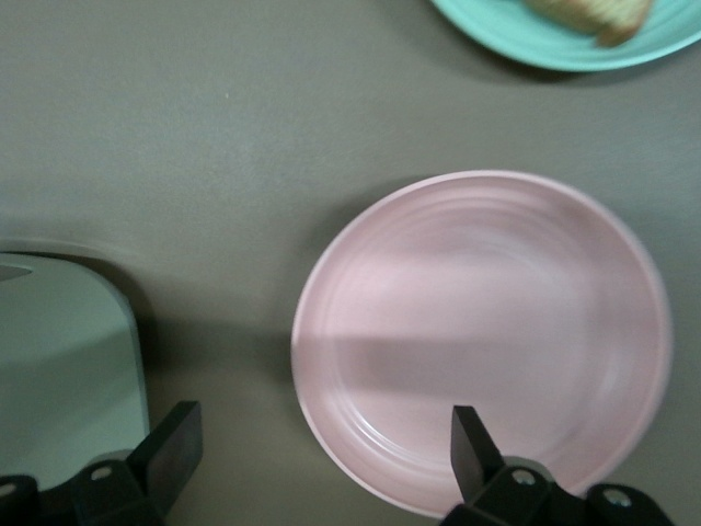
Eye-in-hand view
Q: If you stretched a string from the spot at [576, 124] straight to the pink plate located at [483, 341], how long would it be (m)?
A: 0.128
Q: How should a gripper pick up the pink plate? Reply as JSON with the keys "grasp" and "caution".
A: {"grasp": "pinch the rim from one side", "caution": "lift slowly and keep the plate level so it does not slip"}
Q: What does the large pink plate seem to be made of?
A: Probably smooth plastic
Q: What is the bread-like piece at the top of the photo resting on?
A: A turquoise plate
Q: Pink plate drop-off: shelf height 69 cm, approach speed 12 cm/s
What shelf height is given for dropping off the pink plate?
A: The shelf height given is 69 cm.
